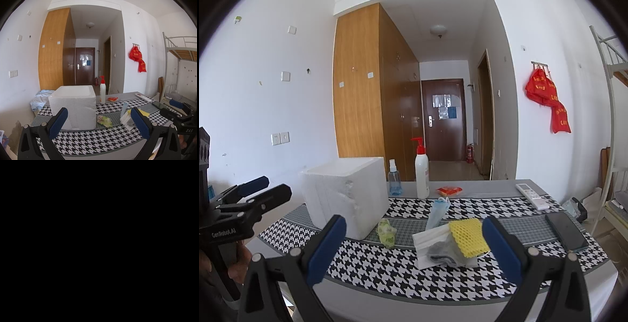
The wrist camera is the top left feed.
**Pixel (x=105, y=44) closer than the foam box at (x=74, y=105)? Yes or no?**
no

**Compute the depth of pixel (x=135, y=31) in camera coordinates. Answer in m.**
about 1.326 m

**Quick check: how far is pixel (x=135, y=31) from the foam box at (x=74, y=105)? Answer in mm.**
about 2010 mm

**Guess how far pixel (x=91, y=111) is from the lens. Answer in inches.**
about 10.5 in

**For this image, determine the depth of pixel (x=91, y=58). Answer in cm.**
about 377.0 cm

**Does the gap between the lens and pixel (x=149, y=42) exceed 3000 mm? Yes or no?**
no

